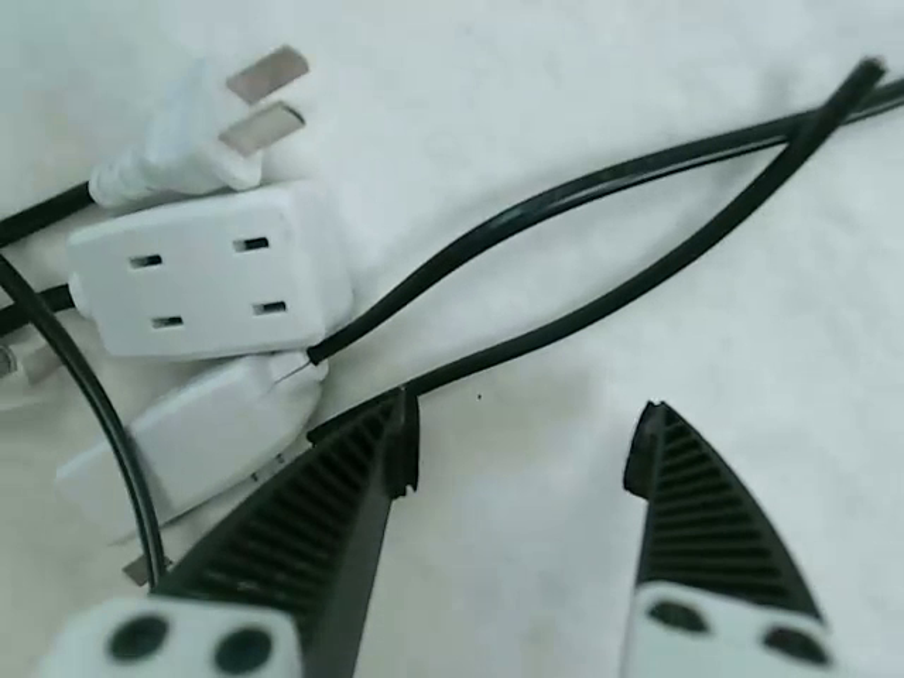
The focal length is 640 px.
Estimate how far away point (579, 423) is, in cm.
14.6
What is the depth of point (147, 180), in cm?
13.5
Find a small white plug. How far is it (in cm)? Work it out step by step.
Position in the image: (202, 144)
Edge pixels: (188, 72), (209, 191)
Size in pixels = √((209 − 188)² + (191 − 72)²) = 121 px
Physical size ≈ 2.5 cm
Depth = focal length × physical size / size in pixels = 640 × 2.5 / 121 = 13.2 cm
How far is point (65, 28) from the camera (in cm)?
13.2
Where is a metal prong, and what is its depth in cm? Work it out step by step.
Position in the image: (284, 64)
Edge pixels: (236, 93), (300, 55)
Size in pixels = √((300 − 236)² + (93 − 55)²) = 74 px
Physical size ≈ 1.6 cm
Depth = focal length × physical size / size in pixels = 640 × 1.6 / 74 = 13.8 cm
